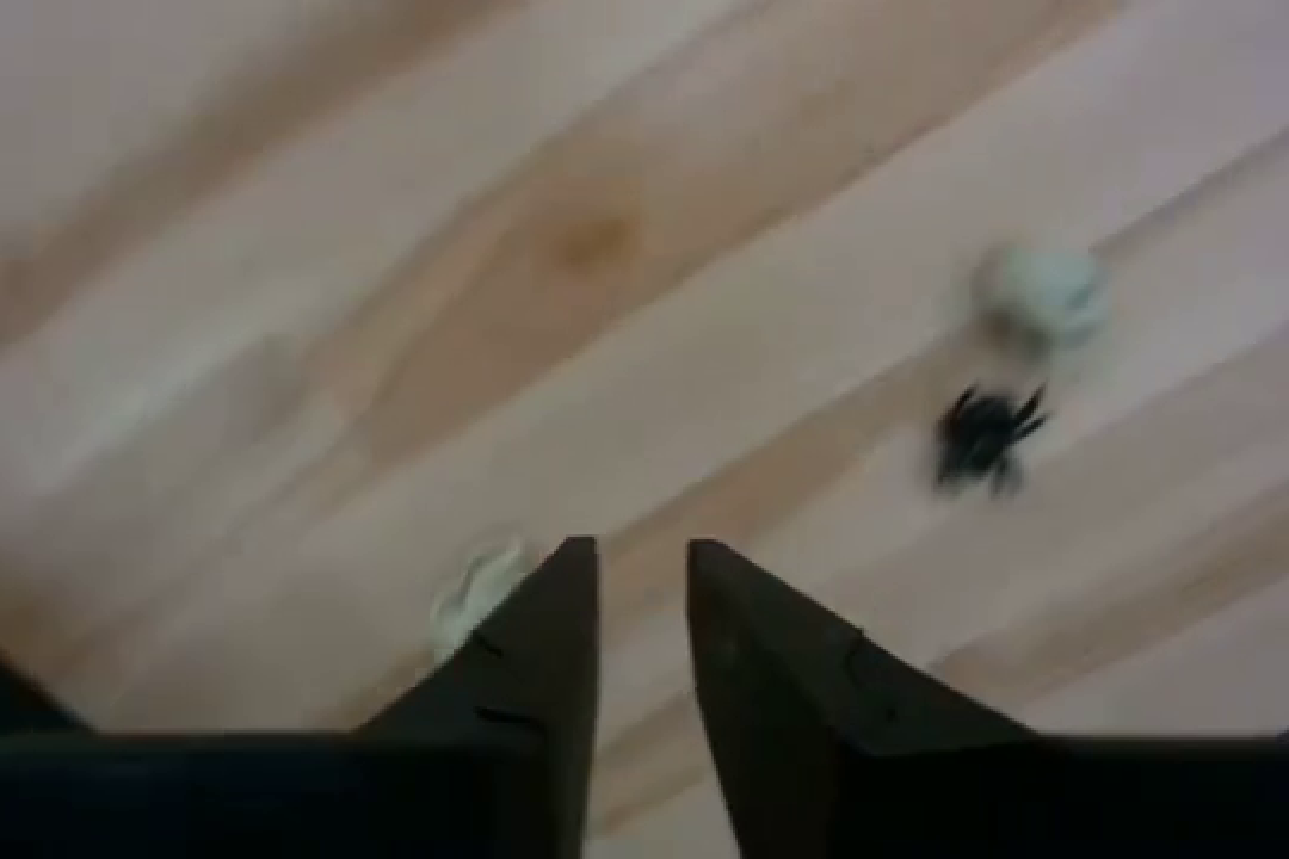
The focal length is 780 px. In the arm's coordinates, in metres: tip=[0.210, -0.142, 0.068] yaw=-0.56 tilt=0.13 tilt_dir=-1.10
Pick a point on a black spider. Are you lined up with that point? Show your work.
Black spider: at (984, 435)
Spot straight below the gripper: (581, 385)
Offset right in the picture ≈ 0.099 m
Offset up in the picture ≈ -0.016 m
Picture right, in the arm's axes = (cos(yaw), sin(yaw)) = (cos(-0.56), sin(-0.56)) = (0.847, -0.531)
Picture up, in the arm's axes = (-sin(yaw), cos(yaw)) = (0.531, 0.847)
Move = offset right × picture right + offset up × picture up = 0.099 × (0.847, -0.531) + (-0.016) × (0.531, 0.847) = (0.075, -0.066) m
Goal = tip + move = (0.210, -0.142) + (0.075, -0.066) = (0.285, -0.208) m
Distance to move = √(0.075² + (-0.066)²) = 0.100 m
Lined up (within 0.02 m)? 0.100 ≥ 0.02, so no
